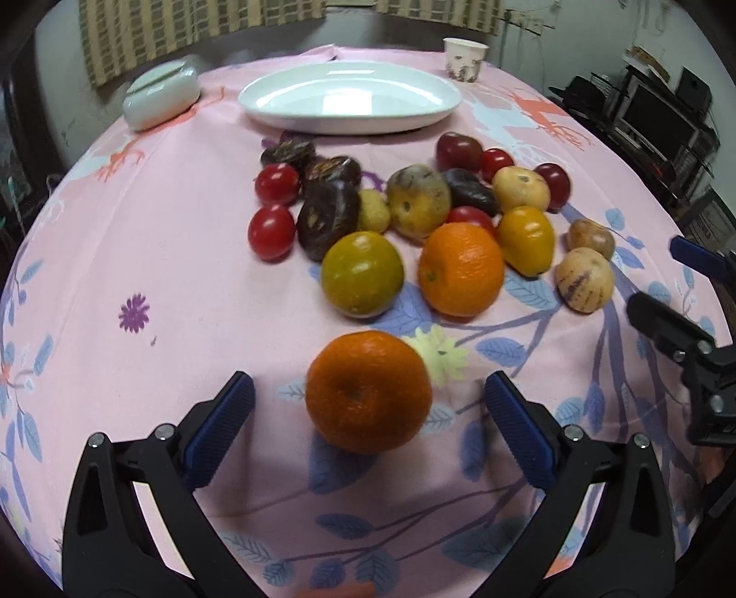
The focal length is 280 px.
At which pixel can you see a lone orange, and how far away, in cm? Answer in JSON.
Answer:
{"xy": [368, 391], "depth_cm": 8.5}

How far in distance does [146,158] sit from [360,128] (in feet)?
0.82

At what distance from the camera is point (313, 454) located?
10.2cm

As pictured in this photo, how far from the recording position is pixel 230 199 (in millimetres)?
183

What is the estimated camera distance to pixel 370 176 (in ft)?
0.66

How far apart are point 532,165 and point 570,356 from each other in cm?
20.1

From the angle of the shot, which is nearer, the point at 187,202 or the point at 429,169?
the point at 429,169

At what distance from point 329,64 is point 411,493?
482 millimetres

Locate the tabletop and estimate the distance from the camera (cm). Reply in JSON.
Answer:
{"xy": [161, 276], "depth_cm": 14.5}

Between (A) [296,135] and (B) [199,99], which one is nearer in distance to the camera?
(A) [296,135]

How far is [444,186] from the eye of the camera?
142 millimetres

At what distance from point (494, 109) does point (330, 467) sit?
43.5cm

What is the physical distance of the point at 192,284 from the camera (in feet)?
0.47

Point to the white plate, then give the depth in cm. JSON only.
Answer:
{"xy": [350, 99], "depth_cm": 28.3}

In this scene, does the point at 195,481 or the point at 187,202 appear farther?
the point at 187,202

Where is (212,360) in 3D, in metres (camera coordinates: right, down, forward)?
(-0.076, 0.034, 0.121)

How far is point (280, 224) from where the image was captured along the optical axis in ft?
0.47

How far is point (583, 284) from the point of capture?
0.13 m

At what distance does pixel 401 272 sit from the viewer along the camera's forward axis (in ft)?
0.41

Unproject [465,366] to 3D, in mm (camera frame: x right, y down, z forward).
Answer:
(47, 36, 126)
